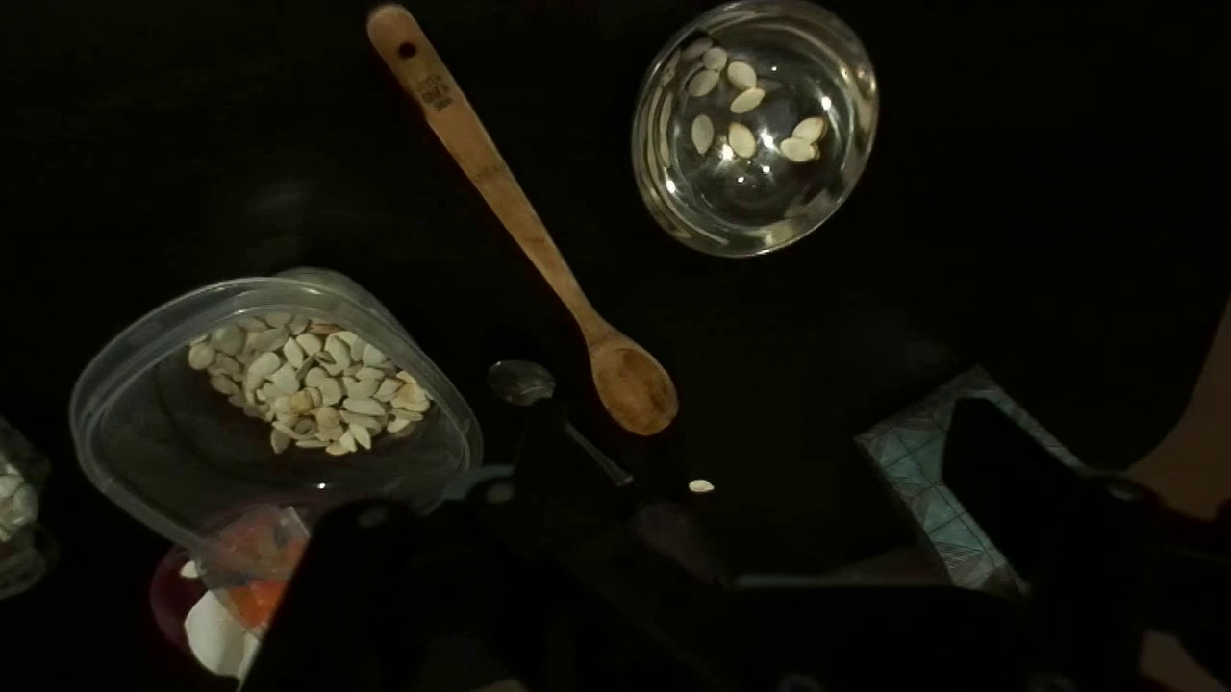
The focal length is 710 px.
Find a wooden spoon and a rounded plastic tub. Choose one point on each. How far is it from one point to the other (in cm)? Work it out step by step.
Wooden spoon: pixel (635, 385), depth ≈ 46.6 cm
Rounded plastic tub: pixel (177, 457), depth ≈ 37.3 cm
Difference in the image plane ≈ 24.6 cm
Depth difference = 46.6 − 37.3 = 9.3 cm
Distance = √(difference in the image plane² + depth difference²) = √(24.6² + 9.3²) = 26.3 cm
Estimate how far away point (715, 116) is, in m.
0.375
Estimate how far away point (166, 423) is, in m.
0.373
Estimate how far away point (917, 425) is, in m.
0.518
